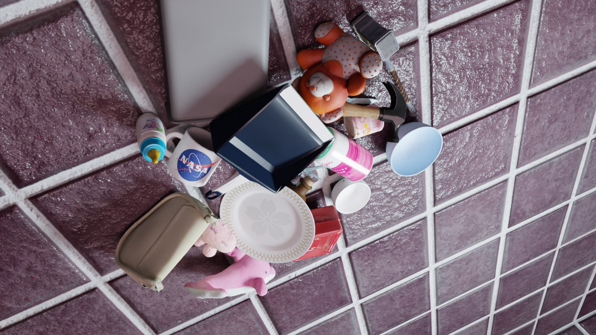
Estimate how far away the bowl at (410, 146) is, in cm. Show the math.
Opposite edges: (385, 149), (441, 149)
Physical size across the line of sight ~ 14.4 cm
Size in pixels = 441 - 385 = 56 px
Focal length ~ 430 px
Depth = focal length * physical size / size in pixels = 430 * 14.4 / 56 = 110.6 cm
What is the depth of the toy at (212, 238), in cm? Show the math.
Opposite edges: (203, 254), (229, 228)
Physical size across the line of sight ~ 9.1 cm
Size in pixels = sqrt((229 - 203)**2 + (254 - 228)**2) = 37 px
Depth = focal length * physical size / size in pixels = 430 * 9.1 / 37 = 105.8 cm
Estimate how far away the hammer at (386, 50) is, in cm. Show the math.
Opposite edges: (351, 21), (415, 114)
Physical size across the line of sight ~ 25.6 cm
Size in pixels = sqrt((415 - 351)**2 + (114 - 21)**2) = 113 px
Depth = focal length * physical size / size in pixels = 430 * 25.6 / 113 = 97.4 cm
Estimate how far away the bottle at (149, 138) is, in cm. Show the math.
Opposite edges: (148, 112), (154, 163)
Physical size across the line of sight ~ 9.7 cm
Size in pixels = sqrt((154 - 148)**2 + (163 - 112)**2) = 51 px
Depth = focal length * physical size / size in pixels = 430 * 9.7 / 51 = 81.8 cm
